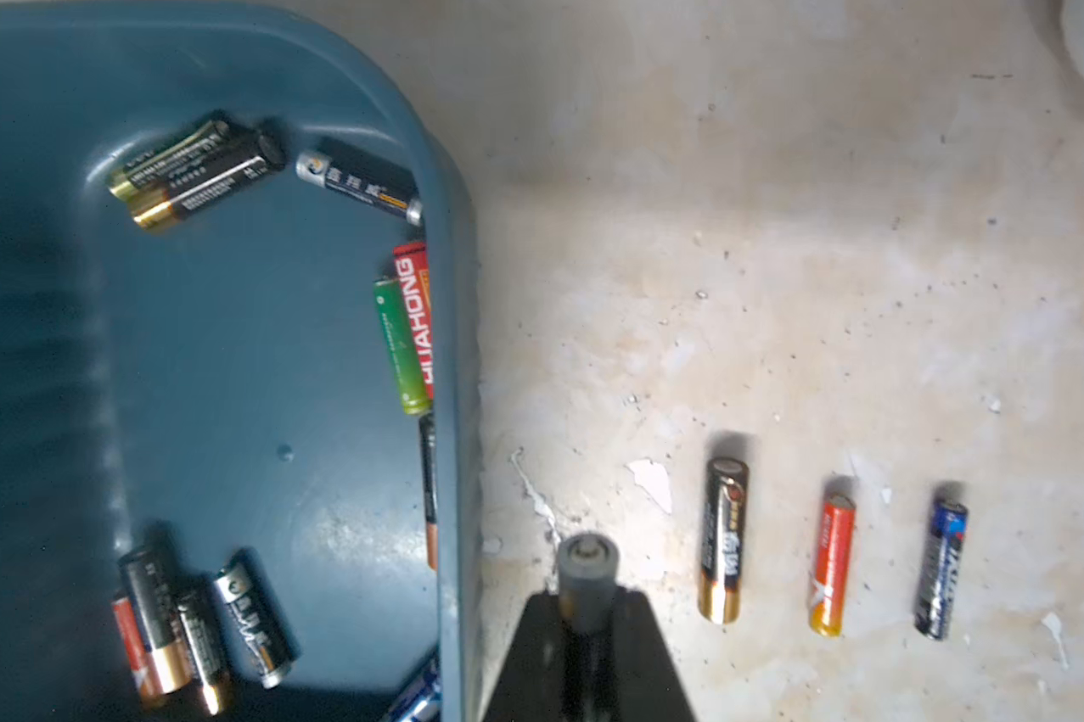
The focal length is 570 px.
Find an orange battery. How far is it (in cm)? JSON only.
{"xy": [831, 563], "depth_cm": 18.7}
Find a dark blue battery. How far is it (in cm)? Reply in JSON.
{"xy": [939, 568], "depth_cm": 18.4}
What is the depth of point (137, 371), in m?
0.202
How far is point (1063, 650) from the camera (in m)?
0.192
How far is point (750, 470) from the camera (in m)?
0.194
